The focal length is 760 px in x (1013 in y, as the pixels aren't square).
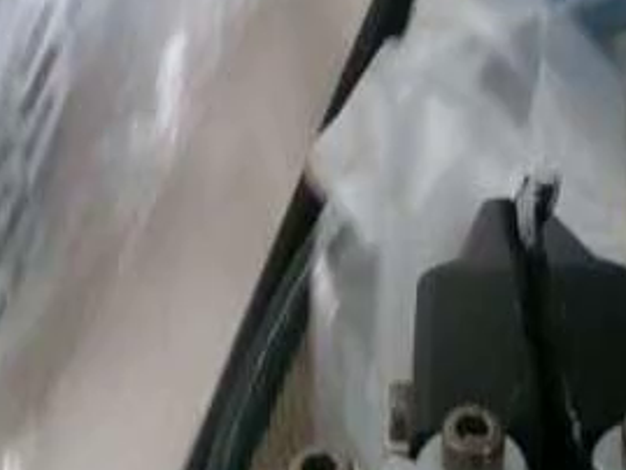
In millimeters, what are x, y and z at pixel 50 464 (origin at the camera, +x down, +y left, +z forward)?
(87, 129, 411)

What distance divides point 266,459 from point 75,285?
0.220m

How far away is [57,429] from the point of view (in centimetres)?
40.8

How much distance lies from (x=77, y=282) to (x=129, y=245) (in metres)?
0.025

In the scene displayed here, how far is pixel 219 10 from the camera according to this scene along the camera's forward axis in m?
0.342

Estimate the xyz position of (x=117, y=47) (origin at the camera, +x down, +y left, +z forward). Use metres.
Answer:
(-0.055, 0.074, 0.318)

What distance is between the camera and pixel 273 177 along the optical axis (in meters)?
0.476

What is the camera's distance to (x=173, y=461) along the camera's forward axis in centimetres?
47.2

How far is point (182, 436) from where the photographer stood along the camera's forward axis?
47.2 centimetres

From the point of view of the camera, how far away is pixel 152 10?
324mm

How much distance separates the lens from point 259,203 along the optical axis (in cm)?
47.3

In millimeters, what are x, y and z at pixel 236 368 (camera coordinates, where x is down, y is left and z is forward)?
(63, 44, 491)

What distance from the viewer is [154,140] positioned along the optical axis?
1.097ft

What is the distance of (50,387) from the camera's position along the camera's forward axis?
1.110 feet
